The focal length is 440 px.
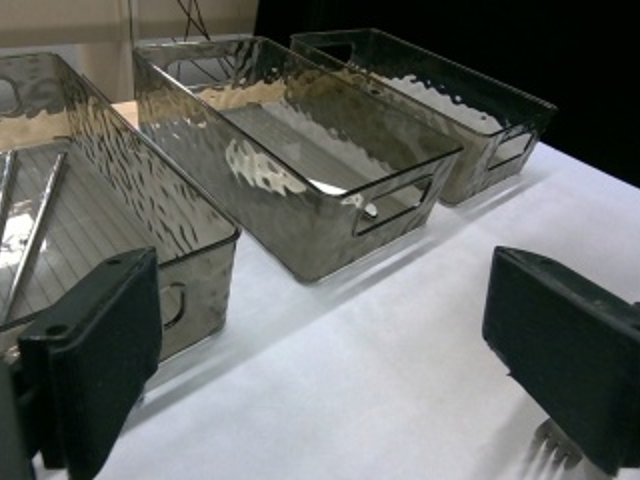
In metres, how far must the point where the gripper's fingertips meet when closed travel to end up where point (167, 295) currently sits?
0.117

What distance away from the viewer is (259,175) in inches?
11.64

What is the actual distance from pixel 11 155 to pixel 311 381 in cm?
30.9

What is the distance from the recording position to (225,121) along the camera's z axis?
302mm

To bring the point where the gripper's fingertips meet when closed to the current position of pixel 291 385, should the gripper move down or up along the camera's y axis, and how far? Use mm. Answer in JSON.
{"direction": "down", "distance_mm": 74}

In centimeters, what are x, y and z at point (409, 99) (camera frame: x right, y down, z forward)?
(8.2, -13.1, 41.0)

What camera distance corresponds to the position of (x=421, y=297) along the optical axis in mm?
320

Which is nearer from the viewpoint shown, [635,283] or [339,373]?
[339,373]

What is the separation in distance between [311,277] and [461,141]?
190 mm

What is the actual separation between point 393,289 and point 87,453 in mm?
270

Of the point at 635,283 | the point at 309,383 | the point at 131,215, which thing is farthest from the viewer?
the point at 635,283

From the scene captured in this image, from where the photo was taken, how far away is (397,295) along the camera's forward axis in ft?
1.040

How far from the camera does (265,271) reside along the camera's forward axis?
30.7 cm

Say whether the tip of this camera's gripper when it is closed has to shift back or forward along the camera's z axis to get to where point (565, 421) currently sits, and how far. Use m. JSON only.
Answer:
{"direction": "back", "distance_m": 0.034}

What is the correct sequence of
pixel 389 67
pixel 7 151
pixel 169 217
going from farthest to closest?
1. pixel 389 67
2. pixel 7 151
3. pixel 169 217

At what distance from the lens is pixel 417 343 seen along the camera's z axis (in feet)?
0.938

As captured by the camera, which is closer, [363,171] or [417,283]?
[417,283]

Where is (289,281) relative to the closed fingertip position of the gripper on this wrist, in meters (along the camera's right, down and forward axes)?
(-0.024, 0.021, 0.191)

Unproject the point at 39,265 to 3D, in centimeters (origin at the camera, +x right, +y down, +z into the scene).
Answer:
(-17.9, 1.6, 26.3)

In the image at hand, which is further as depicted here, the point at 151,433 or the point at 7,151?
the point at 7,151

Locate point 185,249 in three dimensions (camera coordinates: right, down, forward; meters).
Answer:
(-0.087, 0.006, 0.273)

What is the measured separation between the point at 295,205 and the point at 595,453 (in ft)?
0.722

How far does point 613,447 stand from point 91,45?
65.09 inches

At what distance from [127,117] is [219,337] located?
301 mm

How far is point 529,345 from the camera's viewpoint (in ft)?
0.286

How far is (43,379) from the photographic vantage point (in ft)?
0.200

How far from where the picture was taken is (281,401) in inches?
9.21
